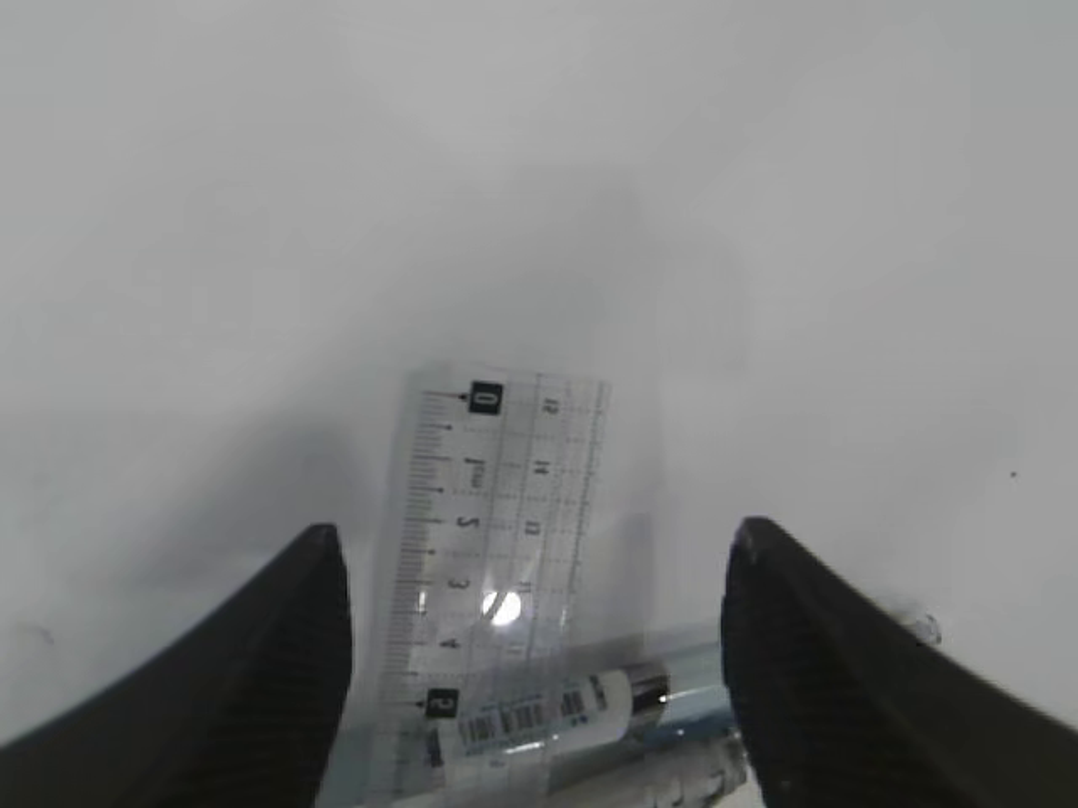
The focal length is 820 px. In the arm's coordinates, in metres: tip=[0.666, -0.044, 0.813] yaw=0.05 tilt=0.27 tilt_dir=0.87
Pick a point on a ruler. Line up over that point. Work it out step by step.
Ruler: pixel (499, 450)
Where the gripper would land: (507, 490)
Offset right in the picture ≈ -0.002 m
Offset up in the picture ≈ 0.008 m
Picture right, in the arm's axes = (cos(yaw), sin(yaw)) = (cos(0.05), sin(0.05)) = (0.999, 0.050)
Picture up, in the arm's axes = (-sin(yaw), cos(yaw)) = (-0.050, 0.999)
Move = offset right × picture right + offset up × picture up = -0.002 × (0.999, 0.050) + 0.008 × (-0.050, 0.999) = (-0.002, 0.008) m
Target = tip + move = (0.666, -0.044) + (-0.002, 0.008) = (0.664, -0.036) m
Distance to move = √((-0.002)² + 0.008²) = 0.008 m
Lined up to begin with (within 0.02 m)? 0.008 < 0.02, so yes
